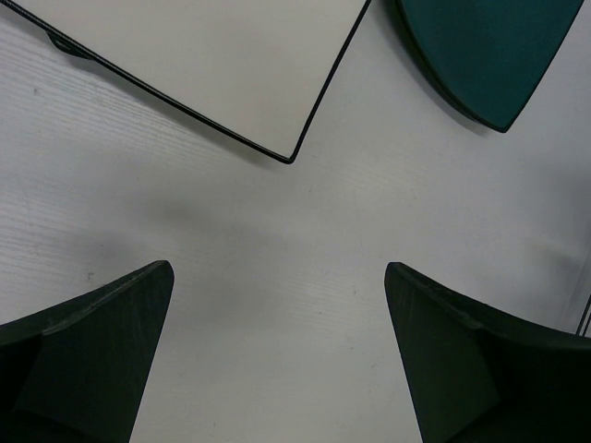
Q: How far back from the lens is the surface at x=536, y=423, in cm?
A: 6.3 cm
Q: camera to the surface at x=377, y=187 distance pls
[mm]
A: 301 mm
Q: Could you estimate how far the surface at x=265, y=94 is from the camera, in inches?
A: 8.2 in
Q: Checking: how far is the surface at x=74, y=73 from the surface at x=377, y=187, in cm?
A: 22.4 cm
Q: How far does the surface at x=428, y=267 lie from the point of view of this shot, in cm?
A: 34.4 cm
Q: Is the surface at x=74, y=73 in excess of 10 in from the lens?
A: no
